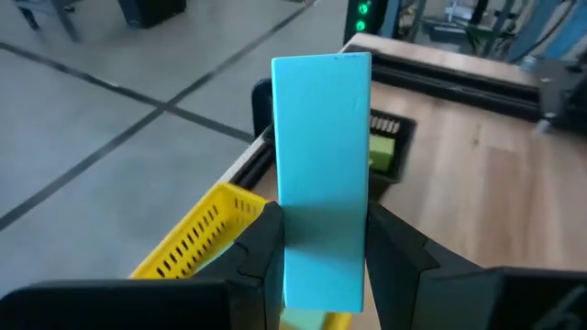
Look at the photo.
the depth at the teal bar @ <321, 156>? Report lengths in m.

Around 0.09 m

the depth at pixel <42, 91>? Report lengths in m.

Around 2.08 m

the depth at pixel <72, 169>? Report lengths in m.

Around 1.55 m

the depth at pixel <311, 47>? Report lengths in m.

Around 2.59 m

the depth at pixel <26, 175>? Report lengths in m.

Around 1.51 m

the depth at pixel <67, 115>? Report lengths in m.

Around 1.87 m

